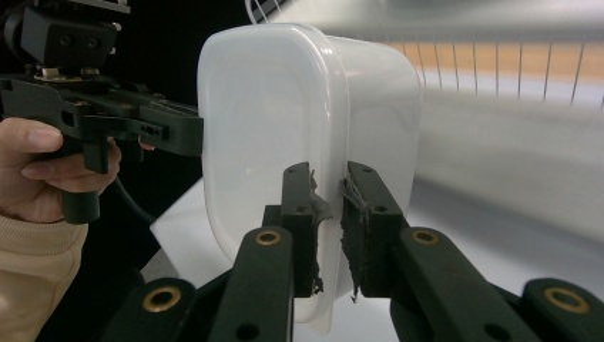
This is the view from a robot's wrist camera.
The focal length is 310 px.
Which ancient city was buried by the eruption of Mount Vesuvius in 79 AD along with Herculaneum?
Pompeii was buried by that eruption along with Herculaneum.
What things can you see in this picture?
I can see a white plastic container with a lid, black gripper jaws, a hand holding another black device, a cream sleeve, a white surface and some thin wires in the background.
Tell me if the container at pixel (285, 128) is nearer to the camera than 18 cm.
yep
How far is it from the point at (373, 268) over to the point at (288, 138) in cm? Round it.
8 cm
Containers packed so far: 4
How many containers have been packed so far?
4 containers have been packed so far.
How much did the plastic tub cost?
I can't tell its price from the photo.
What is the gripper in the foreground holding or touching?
The edge of a white plastic container.
